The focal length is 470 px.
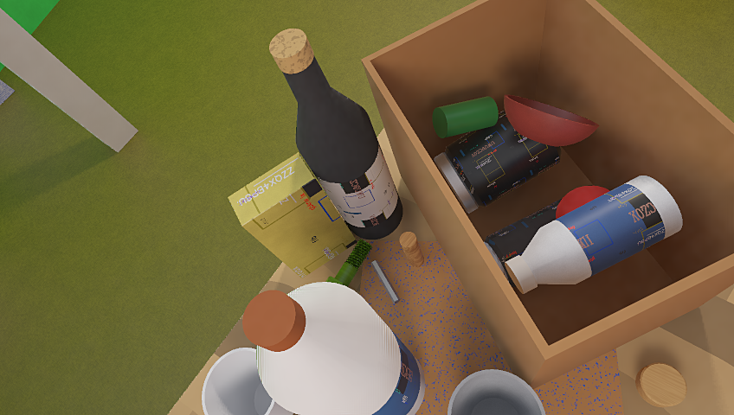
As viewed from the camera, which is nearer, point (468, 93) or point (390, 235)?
point (468, 93)

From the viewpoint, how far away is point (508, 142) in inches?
19.46

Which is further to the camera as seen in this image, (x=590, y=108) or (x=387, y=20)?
(x=387, y=20)

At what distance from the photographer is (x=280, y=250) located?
20.65 inches

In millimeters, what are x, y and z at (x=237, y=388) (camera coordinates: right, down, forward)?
(-142, 199, 517)

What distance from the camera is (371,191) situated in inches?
19.75

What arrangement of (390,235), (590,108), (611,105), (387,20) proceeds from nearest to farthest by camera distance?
(611,105) → (590,108) → (390,235) → (387,20)

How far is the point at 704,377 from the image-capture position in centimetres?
45.5

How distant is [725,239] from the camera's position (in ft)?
1.268

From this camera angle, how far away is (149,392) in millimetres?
1592

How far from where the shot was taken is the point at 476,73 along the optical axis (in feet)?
1.686

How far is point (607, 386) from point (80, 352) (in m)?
1.831

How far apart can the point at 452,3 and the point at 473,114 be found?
179.1 centimetres

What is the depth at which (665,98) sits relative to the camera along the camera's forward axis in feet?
1.229

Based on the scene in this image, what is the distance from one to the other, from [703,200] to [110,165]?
7.379 feet

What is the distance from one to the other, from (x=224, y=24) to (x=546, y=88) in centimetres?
218.1

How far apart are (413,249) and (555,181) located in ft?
0.662

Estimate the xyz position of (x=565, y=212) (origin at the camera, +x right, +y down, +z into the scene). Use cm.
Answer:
(18.6, 0.4, 44.0)

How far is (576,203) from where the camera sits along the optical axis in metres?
0.434

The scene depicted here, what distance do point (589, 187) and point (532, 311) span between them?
0.153 meters

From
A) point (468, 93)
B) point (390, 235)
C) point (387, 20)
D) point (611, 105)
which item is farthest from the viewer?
point (387, 20)

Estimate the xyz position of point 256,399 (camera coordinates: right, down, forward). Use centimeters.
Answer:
(-12.7, 22.1, 54.2)
